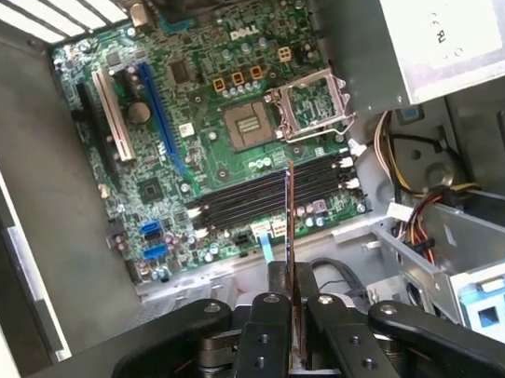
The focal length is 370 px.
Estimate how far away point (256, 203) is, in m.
0.357
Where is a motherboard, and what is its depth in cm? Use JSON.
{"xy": [190, 137], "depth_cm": 35.7}
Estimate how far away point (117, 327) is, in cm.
32.1
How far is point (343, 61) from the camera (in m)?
0.319
